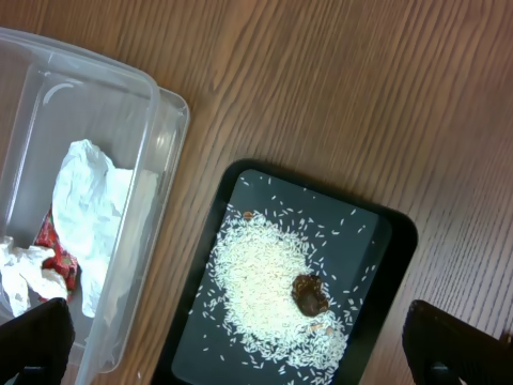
To pick up the brown scrap, how wide is it across?
1. 1.4 cm 2. 2.9 cm
2. 2.9 cm
Estimate depth: the black tray.
1. 35.4 cm 2. 60.7 cm 3. 104.2 cm 4. 178.8 cm
1. 35.4 cm
Can you estimate how long the brown scrap is?
1. 4.5 cm 2. 2.3 cm
1. 4.5 cm
What depth does the camera see the brown scrap at?
1. 117.1 cm 2. 65.0 cm 3. 36.1 cm 4. 20.1 cm
3. 36.1 cm
